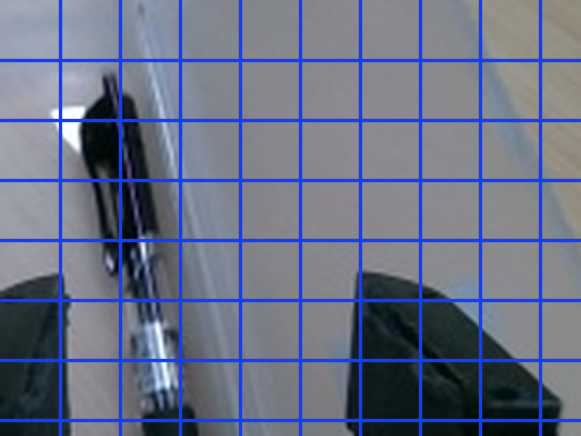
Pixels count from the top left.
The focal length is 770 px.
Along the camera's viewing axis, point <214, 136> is 21.4 centimetres out.
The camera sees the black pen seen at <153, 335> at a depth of 17.0 centimetres.
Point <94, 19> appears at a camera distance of 22.7 centimetres.
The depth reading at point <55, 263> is 18.4 centimetres.
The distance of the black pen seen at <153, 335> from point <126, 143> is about 5.2 centimetres.
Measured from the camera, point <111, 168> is 19.2 centimetres away.
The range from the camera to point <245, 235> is 20.2 centimetres.
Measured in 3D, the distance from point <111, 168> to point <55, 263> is 2.8 centimetres.
